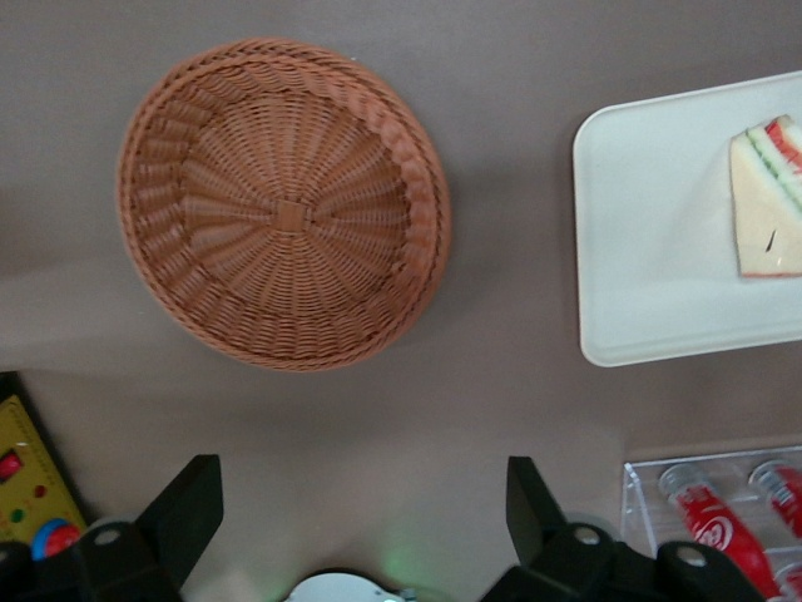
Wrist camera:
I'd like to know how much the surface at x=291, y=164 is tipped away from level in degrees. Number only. 5
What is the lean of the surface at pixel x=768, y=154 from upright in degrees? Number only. 42
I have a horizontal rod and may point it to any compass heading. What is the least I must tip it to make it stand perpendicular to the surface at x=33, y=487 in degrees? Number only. 0
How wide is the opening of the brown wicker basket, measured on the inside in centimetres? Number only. 27.4
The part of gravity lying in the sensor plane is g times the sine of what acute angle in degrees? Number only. 23
